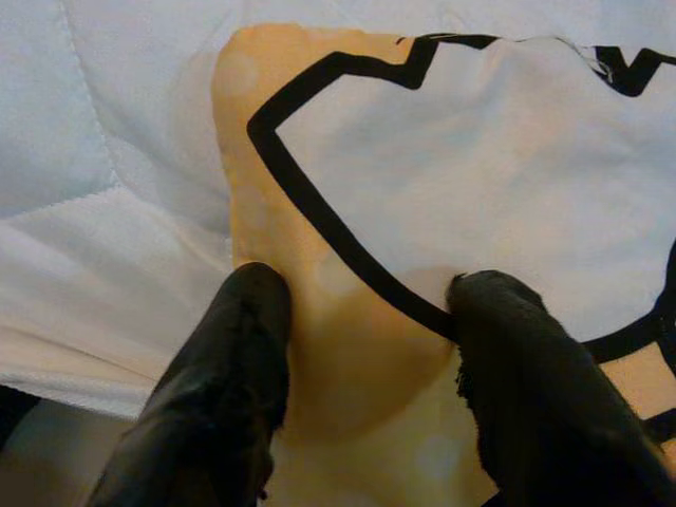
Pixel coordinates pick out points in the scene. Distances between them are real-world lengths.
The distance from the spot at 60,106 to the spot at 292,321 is 3.4 inches.
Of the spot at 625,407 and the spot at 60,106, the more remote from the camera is the spot at 60,106.
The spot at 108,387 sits 5.3 inches from the camera.
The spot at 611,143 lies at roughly 4.3 inches from the camera.
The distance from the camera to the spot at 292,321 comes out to 3.8 inches.
